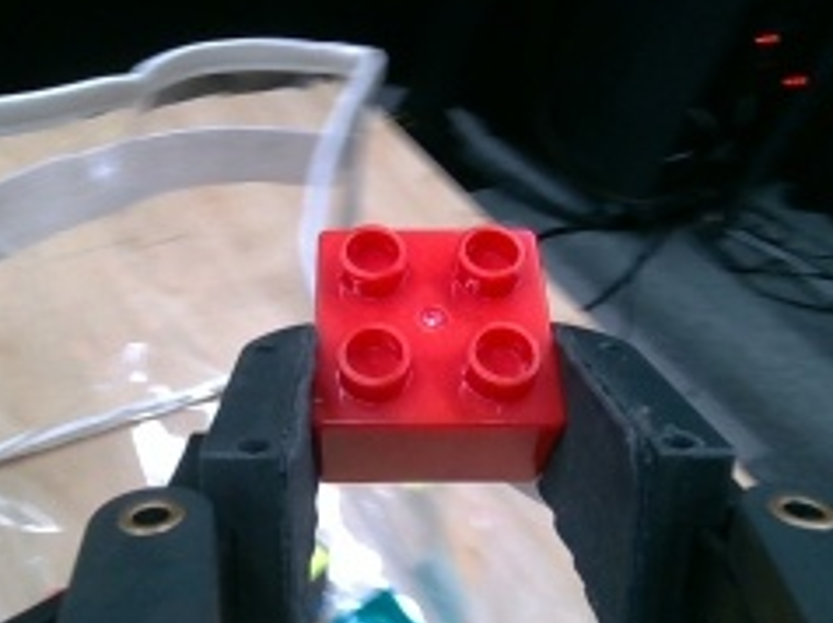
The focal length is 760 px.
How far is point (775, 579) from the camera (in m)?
0.058
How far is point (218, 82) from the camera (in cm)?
26.5
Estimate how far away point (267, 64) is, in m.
0.268
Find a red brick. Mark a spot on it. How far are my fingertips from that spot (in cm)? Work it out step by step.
Where the fingertips would meet: pixel (430, 377), depth ≈ 11.2 cm
Red brick: pixel (432, 355), depth ≈ 9.7 cm
Forward = object depth - fingertip depth = 9.7 - 11.2 = -1.5 cm
Right of the fingertips ≈ -0.1 cm
Down from the fingertips ≈ -0.4 cm
Total distance = sqrt(forward^2 + right^2 + down^2) = sqrt((-1.5)^2 + (-0.1)^2 + (-0.4)^2) = 1.6 cm
